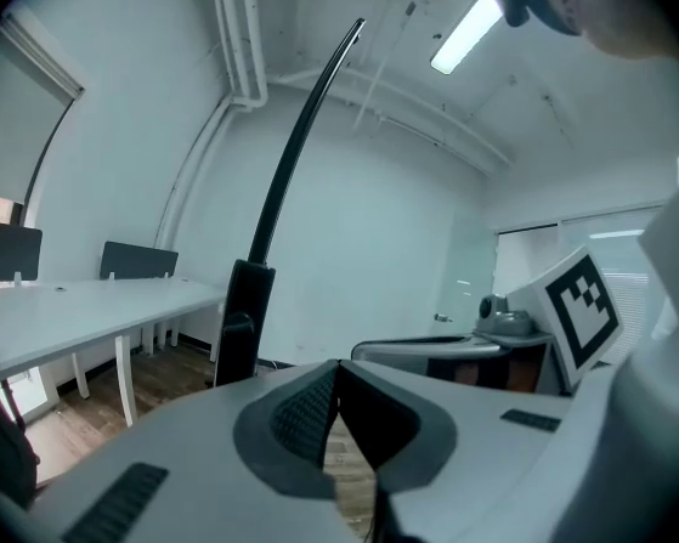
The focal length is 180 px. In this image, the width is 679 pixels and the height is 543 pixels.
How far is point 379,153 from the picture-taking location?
2.065 m

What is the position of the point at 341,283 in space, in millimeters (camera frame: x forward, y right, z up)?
(1984, 27, -133)

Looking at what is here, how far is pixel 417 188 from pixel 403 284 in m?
1.255

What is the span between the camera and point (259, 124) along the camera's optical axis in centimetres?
172.8

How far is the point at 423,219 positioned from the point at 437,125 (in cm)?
130.0

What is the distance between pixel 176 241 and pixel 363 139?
2.438 m

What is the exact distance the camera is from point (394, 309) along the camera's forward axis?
2100 mm

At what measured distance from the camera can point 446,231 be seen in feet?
7.354

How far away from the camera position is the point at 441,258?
7.294 feet

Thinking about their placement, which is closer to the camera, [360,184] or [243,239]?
[243,239]

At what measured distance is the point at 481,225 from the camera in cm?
213.4

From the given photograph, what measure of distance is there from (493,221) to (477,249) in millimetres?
620

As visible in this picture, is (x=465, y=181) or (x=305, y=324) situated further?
(x=465, y=181)

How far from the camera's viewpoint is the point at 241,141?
5.546 feet

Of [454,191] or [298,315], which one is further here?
[454,191]

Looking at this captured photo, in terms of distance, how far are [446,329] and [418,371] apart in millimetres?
2413

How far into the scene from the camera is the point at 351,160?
199.4 centimetres

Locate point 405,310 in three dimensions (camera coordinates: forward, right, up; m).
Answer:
(2.127, 0.794, -0.471)

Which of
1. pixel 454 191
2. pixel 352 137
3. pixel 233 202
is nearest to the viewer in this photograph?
pixel 233 202

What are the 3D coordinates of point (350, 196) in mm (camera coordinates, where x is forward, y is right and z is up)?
(1992, 127, 859)

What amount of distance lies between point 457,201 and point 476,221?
41.4 cm

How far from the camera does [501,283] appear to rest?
2.083m

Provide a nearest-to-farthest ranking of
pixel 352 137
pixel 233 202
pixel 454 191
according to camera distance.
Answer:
pixel 233 202
pixel 352 137
pixel 454 191
